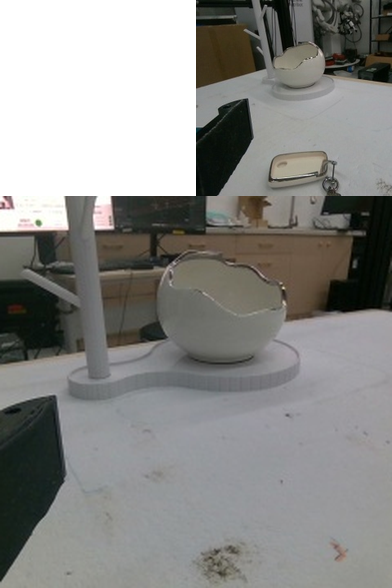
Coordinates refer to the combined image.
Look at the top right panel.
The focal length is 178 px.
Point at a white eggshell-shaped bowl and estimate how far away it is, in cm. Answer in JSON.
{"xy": [300, 64], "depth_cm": 40.0}
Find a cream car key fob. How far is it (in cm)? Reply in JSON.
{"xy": [297, 168], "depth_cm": 20.6}
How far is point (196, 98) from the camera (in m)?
0.50
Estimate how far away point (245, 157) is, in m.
0.24
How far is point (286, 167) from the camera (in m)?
0.21
